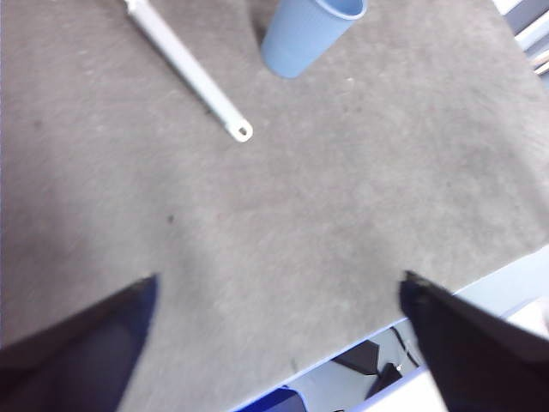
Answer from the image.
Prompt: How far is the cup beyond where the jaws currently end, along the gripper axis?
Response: 32.2 cm.

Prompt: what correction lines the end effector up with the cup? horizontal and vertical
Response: 2.5 cm to the right; 10.4 cm up.

